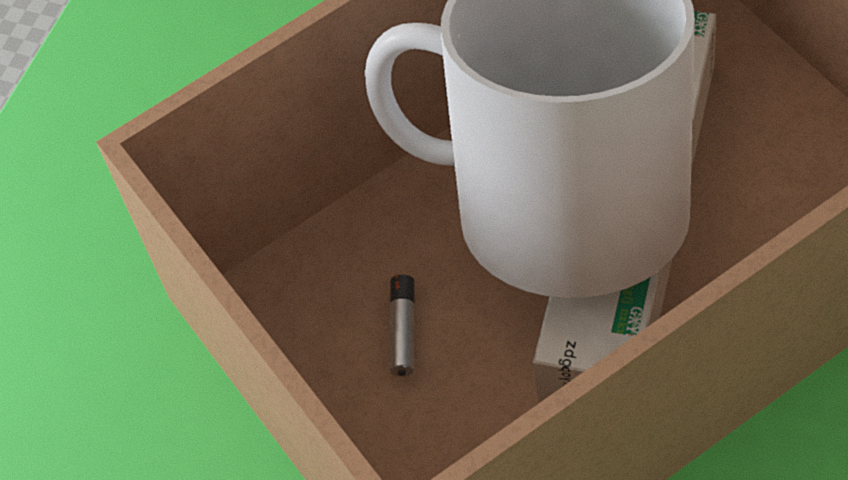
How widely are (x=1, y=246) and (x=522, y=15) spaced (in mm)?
269

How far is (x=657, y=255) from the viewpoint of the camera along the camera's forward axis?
0.685 metres

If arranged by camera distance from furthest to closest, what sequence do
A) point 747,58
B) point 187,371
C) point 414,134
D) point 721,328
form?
point 747,58
point 187,371
point 414,134
point 721,328

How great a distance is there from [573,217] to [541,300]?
4.12 inches

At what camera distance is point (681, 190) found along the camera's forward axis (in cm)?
67.7

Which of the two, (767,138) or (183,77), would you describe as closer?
(767,138)

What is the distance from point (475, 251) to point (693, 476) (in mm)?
125

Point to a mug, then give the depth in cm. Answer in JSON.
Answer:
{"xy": [564, 157], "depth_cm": 63.3}

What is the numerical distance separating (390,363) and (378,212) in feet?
0.265

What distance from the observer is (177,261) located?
2.204 feet

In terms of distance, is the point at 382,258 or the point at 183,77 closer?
the point at 382,258

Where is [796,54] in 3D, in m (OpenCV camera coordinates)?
(0.169, -0.084, 0.806)

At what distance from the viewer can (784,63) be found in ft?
2.637

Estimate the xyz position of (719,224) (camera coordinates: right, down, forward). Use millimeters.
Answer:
(127, -7, 763)

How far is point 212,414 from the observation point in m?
0.746

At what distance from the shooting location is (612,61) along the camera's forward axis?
711 mm

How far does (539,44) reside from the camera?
2.324 ft

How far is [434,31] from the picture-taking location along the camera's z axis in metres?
0.669
